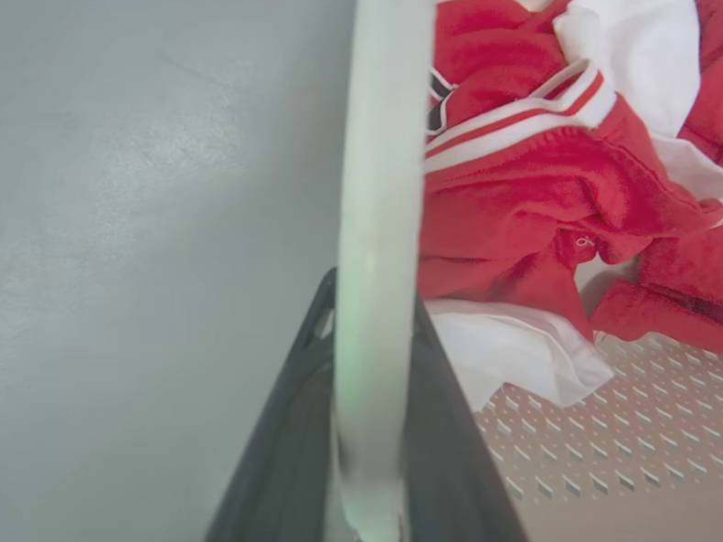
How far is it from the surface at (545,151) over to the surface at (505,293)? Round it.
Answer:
3 inches
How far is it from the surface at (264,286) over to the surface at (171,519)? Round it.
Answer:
6 inches
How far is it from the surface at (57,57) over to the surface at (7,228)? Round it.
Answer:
3 inches
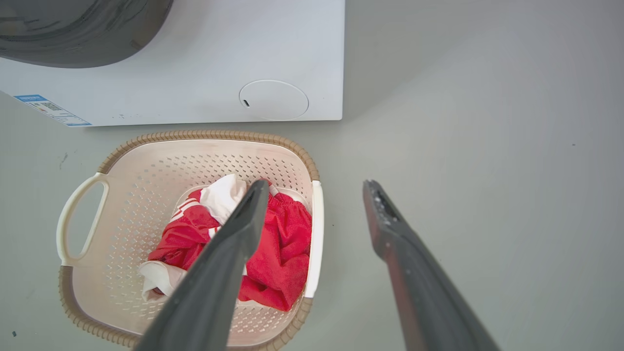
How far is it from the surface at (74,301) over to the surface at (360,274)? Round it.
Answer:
15 inches
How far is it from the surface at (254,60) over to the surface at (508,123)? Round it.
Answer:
20 inches
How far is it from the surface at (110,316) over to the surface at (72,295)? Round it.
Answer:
2 inches
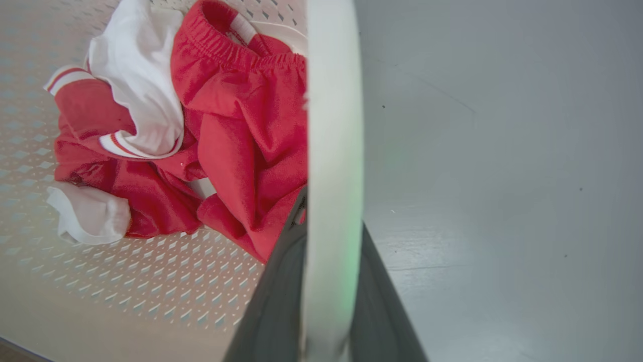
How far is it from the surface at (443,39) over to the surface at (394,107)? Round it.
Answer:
3 inches
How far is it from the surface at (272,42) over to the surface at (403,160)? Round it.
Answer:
6 inches
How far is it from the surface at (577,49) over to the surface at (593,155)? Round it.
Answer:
4 inches
